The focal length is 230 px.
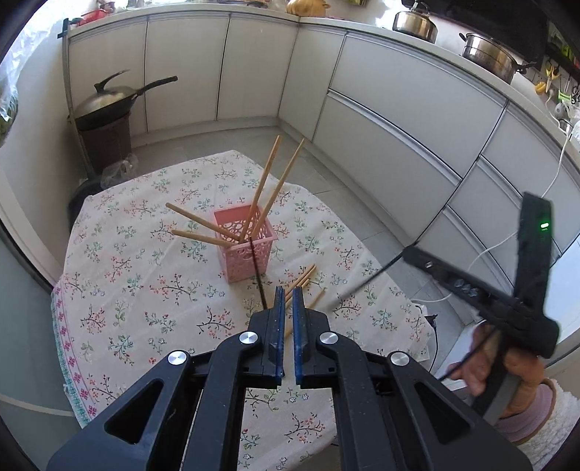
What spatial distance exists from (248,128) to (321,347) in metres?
1.451

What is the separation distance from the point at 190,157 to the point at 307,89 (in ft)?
2.315

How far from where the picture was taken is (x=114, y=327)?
25.1 cm

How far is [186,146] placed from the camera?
1067 millimetres

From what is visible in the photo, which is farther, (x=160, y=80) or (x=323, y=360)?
(x=160, y=80)

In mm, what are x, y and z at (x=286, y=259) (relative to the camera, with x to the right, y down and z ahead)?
(-6, 43, 409)

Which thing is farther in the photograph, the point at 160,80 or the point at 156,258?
the point at 160,80

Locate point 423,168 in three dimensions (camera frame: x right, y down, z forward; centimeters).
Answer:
(47.2, -23.8, 67.9)

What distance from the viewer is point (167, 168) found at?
1.627ft

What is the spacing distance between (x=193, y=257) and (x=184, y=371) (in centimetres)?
33.7

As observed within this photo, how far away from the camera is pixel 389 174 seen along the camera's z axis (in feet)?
2.678

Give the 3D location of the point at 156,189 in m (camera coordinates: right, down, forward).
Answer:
(-0.298, -0.103, 0.440)

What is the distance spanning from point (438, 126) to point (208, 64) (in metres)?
1.063

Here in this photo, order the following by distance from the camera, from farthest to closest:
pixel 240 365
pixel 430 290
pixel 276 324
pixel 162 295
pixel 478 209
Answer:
pixel 430 290 > pixel 478 209 > pixel 162 295 > pixel 276 324 > pixel 240 365

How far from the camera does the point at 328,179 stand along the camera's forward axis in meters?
1.107

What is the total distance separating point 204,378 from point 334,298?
0.333m

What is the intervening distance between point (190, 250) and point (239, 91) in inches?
42.93

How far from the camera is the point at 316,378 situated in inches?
2.71

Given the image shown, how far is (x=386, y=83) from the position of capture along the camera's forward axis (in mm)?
665

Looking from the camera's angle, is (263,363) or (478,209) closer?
(263,363)

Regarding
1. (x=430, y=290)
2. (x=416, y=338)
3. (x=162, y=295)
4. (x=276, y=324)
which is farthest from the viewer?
(x=430, y=290)

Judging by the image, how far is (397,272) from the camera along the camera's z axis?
79.7 centimetres

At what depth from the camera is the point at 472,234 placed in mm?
578
